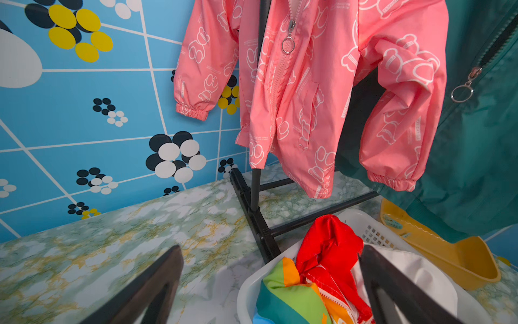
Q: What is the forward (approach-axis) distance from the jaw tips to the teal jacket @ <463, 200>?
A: approximately 15.9 centimetres
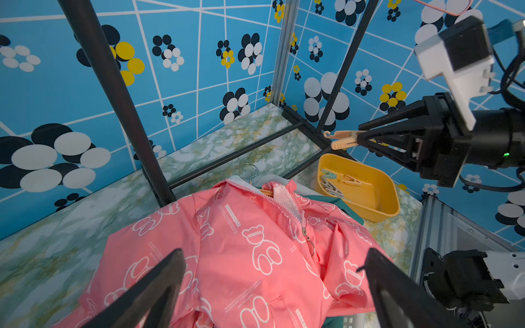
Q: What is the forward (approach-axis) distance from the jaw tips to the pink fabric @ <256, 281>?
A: approximately 7.7 centimetres
